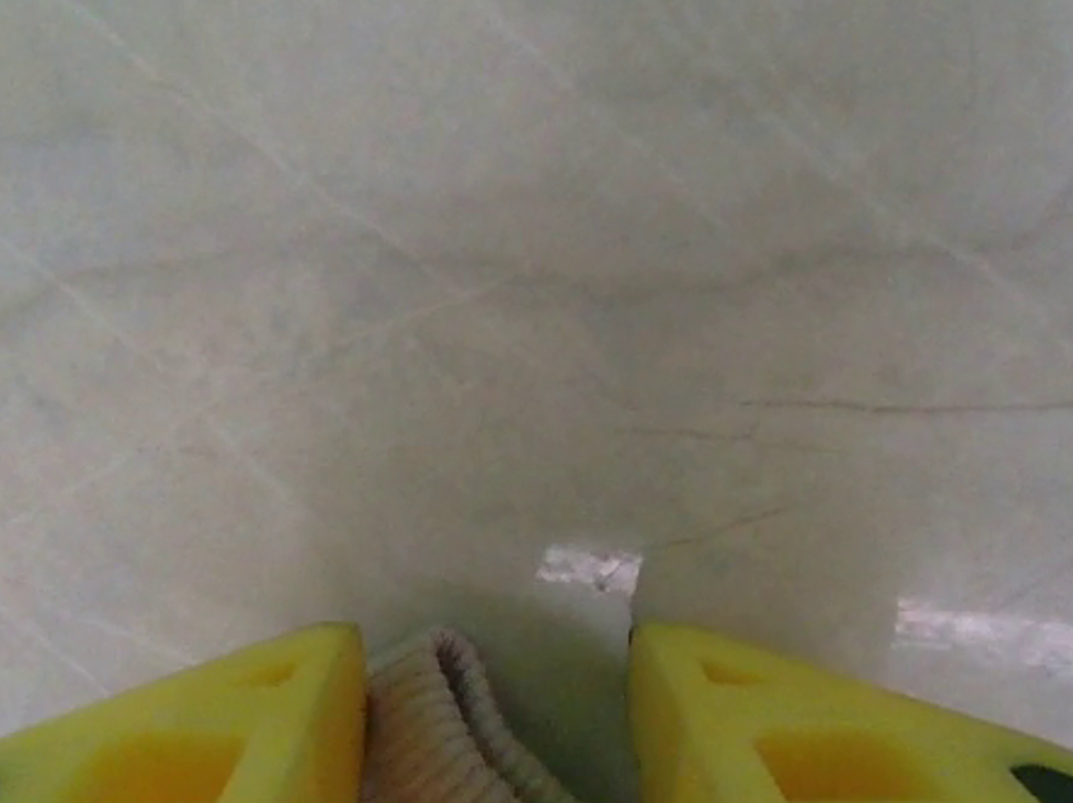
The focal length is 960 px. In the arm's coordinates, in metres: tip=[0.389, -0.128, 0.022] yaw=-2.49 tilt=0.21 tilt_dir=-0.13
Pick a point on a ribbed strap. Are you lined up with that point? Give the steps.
Ribbed strap: pixel (457, 775)
Where the gripper would land: (496, 674)
Gap right in the picture ≈ -0.003 m
Gap up in the picture ≈ -0.005 m
Picture right, in the arm's axes = (cos(yaw), sin(yaw)) = (cos(-2.49), sin(-2.49)) = (-0.795, -0.606)
Picture up, in the arm's axes = (-sin(yaw), cos(yaw)) = (0.606, -0.795)
Move = gap right * picture right + gap up * picture up = -0.003 * (-0.795, -0.606) + (-0.005) * (0.606, -0.795) = (-0.001, 0.006) m
New position = tip + move = (0.389, -0.128) + (-0.001, 0.006) = (0.388, -0.122) m
Length of the move = sqrt((-0.001)^2 + 0.006^2) = 0.006 m
Lined up (within 0.02 m)? 0.006 < 0.02, so yes
